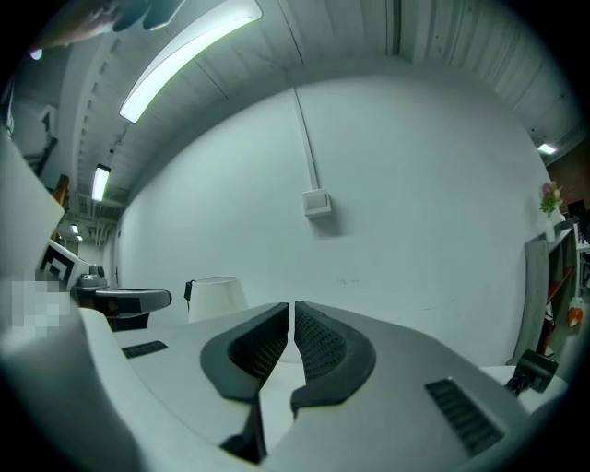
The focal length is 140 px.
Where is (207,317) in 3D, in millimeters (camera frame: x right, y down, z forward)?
(-238, 235, 314)

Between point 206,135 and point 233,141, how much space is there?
40.8 cm

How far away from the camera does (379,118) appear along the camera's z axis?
18.08 inches

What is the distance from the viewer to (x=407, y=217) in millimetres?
386

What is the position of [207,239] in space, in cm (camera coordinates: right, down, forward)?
(-44.2, 3.4, 64.8)

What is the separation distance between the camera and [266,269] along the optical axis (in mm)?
513

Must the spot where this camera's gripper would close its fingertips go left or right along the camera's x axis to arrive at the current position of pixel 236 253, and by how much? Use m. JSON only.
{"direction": "left", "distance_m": 0.241}

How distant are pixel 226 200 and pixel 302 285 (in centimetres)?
53.0

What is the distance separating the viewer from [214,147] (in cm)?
77.0

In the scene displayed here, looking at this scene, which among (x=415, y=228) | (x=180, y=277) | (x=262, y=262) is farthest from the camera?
(x=180, y=277)

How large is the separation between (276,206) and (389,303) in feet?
1.74

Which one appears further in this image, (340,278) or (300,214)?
(300,214)

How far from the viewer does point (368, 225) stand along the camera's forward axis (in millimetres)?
424

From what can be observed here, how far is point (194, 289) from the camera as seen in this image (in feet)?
1.13

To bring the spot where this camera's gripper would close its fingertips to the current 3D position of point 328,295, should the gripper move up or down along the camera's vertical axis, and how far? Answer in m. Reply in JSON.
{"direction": "down", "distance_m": 0.154}

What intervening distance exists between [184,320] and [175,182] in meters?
1.01

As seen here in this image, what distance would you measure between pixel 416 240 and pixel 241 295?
0.58m

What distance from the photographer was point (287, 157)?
1.853ft

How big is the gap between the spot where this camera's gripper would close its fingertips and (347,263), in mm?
369

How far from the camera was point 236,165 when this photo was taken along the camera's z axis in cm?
66.0

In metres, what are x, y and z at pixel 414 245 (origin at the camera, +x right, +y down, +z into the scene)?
(0.387, 0.042, 0.366)

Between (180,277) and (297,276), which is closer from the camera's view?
(297,276)

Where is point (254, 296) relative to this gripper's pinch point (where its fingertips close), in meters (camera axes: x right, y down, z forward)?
(-0.148, 0.199, 0.405)

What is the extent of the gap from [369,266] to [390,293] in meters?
0.11

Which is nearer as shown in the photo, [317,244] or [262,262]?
[317,244]

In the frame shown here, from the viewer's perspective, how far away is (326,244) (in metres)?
0.46

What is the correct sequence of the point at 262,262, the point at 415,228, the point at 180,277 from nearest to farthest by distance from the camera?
the point at 415,228
the point at 262,262
the point at 180,277
